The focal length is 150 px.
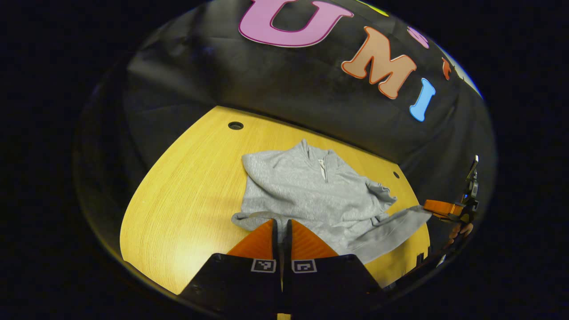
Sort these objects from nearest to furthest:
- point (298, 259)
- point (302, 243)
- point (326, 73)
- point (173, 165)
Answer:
1. point (298, 259)
2. point (302, 243)
3. point (173, 165)
4. point (326, 73)

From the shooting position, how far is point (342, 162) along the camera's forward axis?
17.13 inches

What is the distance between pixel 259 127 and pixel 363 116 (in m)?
0.406

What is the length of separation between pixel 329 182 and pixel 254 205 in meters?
0.221

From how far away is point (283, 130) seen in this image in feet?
1.691

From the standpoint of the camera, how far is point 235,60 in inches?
11.10

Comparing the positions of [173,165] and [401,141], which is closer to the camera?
[173,165]

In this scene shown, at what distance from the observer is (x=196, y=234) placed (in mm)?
181

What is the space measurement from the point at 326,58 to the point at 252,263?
49.0cm

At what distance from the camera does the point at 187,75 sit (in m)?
0.282

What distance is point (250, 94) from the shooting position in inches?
15.77

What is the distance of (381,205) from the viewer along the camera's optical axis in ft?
1.060

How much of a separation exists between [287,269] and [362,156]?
63.9 centimetres

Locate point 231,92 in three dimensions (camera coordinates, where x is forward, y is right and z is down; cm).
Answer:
(38.5, -17.0, -25.2)

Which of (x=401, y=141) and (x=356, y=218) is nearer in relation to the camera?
(x=356, y=218)

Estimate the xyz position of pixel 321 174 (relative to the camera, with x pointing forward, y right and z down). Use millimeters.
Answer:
(398, 106, 40)

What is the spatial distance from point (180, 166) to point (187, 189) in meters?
0.075

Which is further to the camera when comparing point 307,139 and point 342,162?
point 307,139

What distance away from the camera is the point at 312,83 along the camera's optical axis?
14.56 inches

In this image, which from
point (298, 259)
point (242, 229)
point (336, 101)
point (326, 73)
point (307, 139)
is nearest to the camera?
point (298, 259)

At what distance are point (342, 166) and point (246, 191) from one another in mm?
305

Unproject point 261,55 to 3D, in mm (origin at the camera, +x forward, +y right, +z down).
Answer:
(279, -63, -328)

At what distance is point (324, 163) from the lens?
429mm
